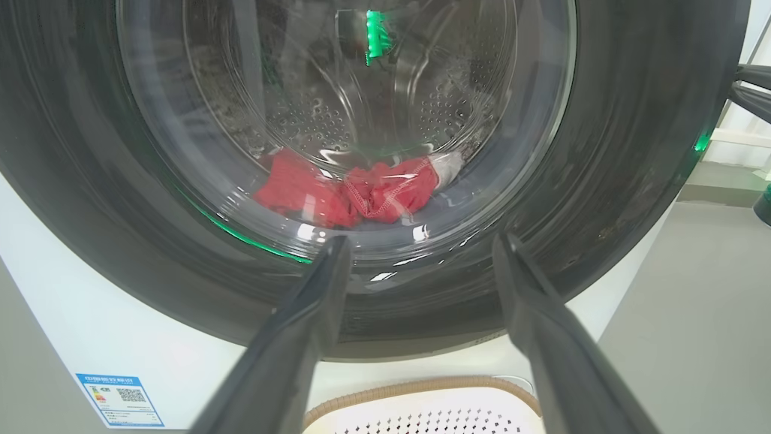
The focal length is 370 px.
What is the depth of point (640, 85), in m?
0.233
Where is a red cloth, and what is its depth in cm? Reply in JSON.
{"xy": [299, 191], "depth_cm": 35.1}
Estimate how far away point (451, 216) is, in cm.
34.0
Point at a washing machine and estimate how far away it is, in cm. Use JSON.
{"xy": [242, 91], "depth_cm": 31.3}
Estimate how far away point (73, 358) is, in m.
0.366
